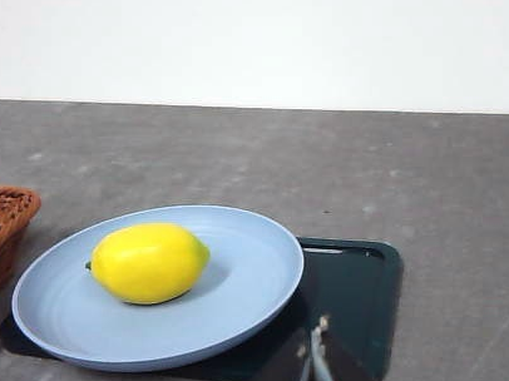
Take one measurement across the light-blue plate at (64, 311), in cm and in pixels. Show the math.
Physical size: about 19.1 cm
Edges: (13, 318), (302, 260)
Size in the image = sqrt((302 - 13)^2 + (318 - 260)^2) = 295 px
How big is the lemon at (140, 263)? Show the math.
Physical size: about 7.6 cm
Edges: (90, 263), (206, 263)
Size in the image = 206 - 90 = 116 px
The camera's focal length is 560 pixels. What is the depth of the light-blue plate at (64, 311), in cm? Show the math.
Depth = focal length * physical size / size in the image = 560 * 19.1 / 295 = 36.3 cm
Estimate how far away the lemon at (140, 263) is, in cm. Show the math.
Depth = focal length * physical size / size in the image = 560 * 7.6 / 116 = 36.7 cm
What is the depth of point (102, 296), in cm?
41.1
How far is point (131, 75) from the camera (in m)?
0.834
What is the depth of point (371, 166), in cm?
62.3
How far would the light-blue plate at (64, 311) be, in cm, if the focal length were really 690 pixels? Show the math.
Depth = focal length * physical size / size in the image = 690 * 19.1 / 295 = 44.7 cm
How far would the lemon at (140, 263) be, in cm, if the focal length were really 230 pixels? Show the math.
Depth = focal length * physical size / size in the image = 230 * 7.6 / 116 = 15.1 cm
